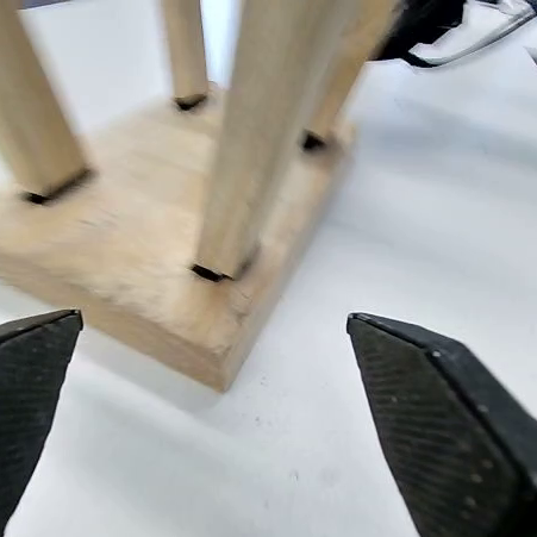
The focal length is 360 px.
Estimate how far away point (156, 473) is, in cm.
12.9
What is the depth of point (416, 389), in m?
0.068
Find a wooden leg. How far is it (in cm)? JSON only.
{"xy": [183, 70], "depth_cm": 26.6}
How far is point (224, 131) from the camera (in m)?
0.110
